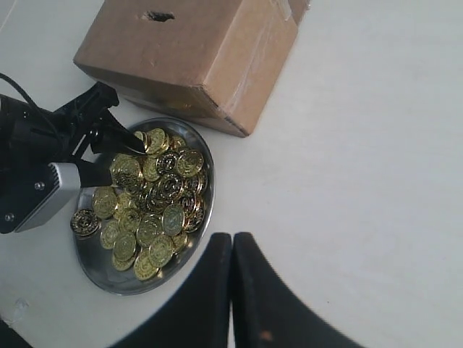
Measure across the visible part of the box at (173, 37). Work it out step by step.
Physical size: about 21.7 cm
Edges: (98, 13), (280, 71)
Apparent size = sqrt((280 - 98)^2 + (71 - 13)^2) = 191 px
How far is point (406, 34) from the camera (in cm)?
34.2
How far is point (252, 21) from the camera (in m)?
0.32
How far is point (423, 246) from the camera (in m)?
0.27
